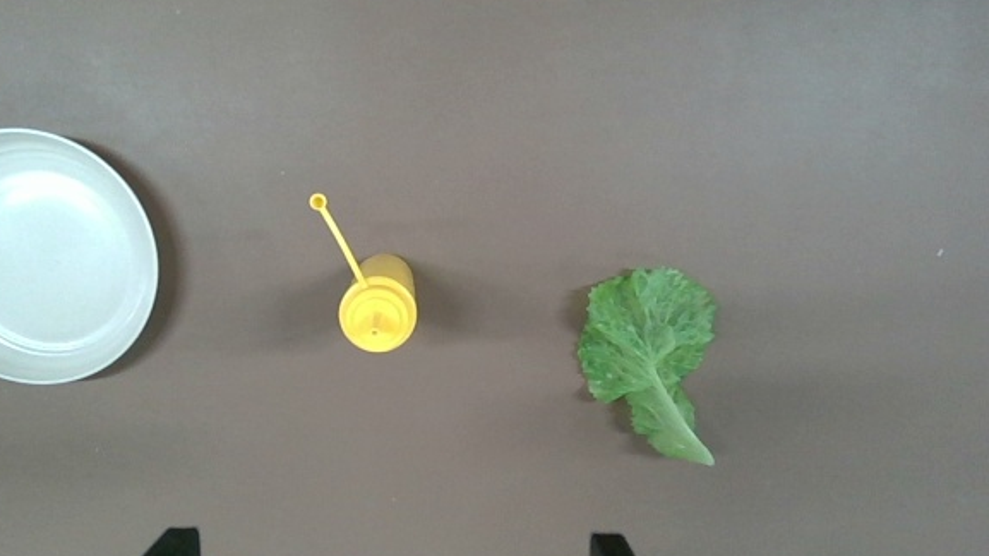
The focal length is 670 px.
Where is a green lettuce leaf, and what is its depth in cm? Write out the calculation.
Pixel: (648, 333)
Opposite edges: (644, 437), (648, 270)
Apparent span = √((648 − 644)² + (437 − 270)²) = 167 px
True span ≈ 13.9 cm
Distance from the camera = focal length × true span / apparent span = 670 × 13.9 / 167 = 55.8 cm
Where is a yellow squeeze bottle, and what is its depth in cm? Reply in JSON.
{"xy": [377, 313], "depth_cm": 39.5}
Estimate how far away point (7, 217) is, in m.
0.53
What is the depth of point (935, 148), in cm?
53.7
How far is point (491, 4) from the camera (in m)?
0.51
